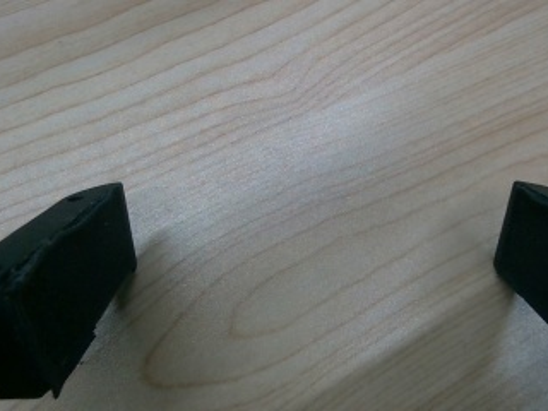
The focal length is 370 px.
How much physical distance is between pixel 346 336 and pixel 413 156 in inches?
2.11

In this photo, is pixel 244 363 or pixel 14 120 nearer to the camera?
pixel 244 363

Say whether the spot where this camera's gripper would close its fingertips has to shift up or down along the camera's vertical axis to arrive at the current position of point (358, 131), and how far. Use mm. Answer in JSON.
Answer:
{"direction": "up", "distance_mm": 28}

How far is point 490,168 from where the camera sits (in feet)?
0.338

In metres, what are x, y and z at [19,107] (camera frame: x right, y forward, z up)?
(-0.077, 0.114, 0.030)

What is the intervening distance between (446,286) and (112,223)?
79 millimetres

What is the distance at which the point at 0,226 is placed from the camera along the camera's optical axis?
0.099m

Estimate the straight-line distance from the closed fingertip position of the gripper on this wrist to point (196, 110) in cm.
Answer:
5.2

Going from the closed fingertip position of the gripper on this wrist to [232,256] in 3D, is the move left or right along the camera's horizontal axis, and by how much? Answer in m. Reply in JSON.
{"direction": "left", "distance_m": 0.026}

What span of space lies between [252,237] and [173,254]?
2.1 cm

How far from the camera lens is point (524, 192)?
0.074 metres

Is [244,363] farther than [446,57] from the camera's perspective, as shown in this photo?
No

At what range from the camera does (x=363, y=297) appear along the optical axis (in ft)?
0.297

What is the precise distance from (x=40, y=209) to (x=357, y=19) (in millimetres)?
115

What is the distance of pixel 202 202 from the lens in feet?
0.331

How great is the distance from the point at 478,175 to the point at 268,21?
0.084 metres

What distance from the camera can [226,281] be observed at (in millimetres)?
93

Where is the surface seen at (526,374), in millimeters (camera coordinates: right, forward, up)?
(59, 83, -39)

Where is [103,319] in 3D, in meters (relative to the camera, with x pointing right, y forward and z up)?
(-0.041, 0.090, -0.027)

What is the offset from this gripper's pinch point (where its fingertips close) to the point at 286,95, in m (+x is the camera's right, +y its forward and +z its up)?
(-0.011, 0.002, 0.040)

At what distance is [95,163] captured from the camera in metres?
0.106

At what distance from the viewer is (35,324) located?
0.057 meters

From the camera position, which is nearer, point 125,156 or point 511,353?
point 511,353

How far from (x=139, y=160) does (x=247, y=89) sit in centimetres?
3.9

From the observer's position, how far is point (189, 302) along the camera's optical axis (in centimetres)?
9.1
